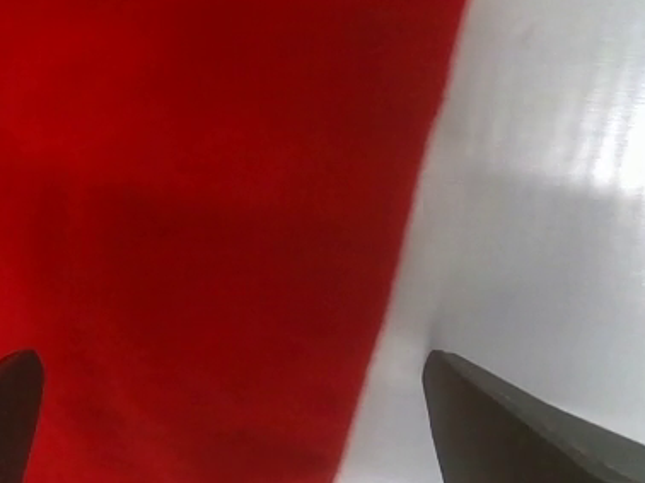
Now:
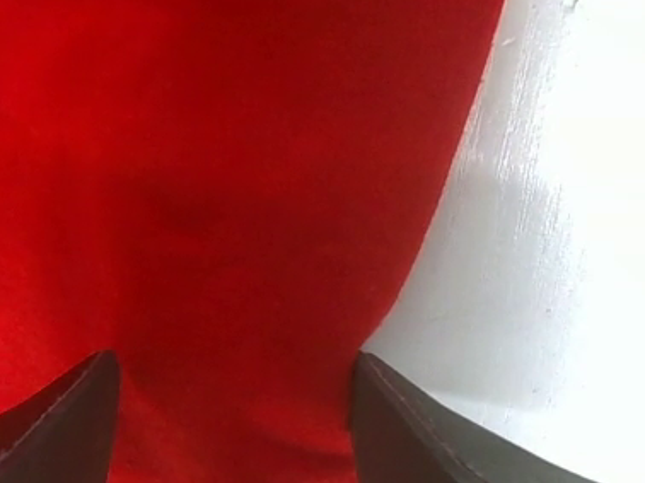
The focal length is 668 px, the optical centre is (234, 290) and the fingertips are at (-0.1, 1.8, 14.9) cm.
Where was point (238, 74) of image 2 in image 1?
[220, 94]
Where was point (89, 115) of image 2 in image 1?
[80, 130]
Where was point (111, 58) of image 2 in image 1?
[102, 78]
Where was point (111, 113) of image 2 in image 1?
[101, 129]
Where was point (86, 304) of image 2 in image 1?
[74, 308]
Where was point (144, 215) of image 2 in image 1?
[130, 226]
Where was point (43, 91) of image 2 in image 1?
[37, 107]
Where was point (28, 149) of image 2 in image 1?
[22, 161]
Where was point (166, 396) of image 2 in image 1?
[149, 396]
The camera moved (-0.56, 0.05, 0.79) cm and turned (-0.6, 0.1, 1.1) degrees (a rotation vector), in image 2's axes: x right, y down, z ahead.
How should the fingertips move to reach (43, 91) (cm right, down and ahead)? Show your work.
Match in image 1: (37, 107)
Lens distortion: small
With the camera's turn undone = (37, 107) rotated by (0.6, -0.1, -1.1) degrees = (32, 103)
Parallax in y = 103 - 91 = 12 px
Pixels from centre = 103 - 290 = -187 px
Depth = (focal length * move down - pixels from centre * move ahead) / parallax = (668 * 0.05 - (-187) * 0.79) / 12 = (33.4 - (-147.73)) / 12 = 181.13 / 12 = 15.1 cm
Right of the camera = (x - centre x) * depth / focal length = (43 - 234) * 15.1 / 668 = -4.3 cm
Down from the camera = (y - centre y) * depth / focal length = (91 - 290) * 15.1 / 668 = -4.5 cm
From the fingertips = (right, down, depth) - fingertips = (-4.3, -4.5, 15.1) - (-0.1, 1.8, 14.9) = (-4.2, -6.3, 0.2) cm
Is that point where the fingertips would close? no
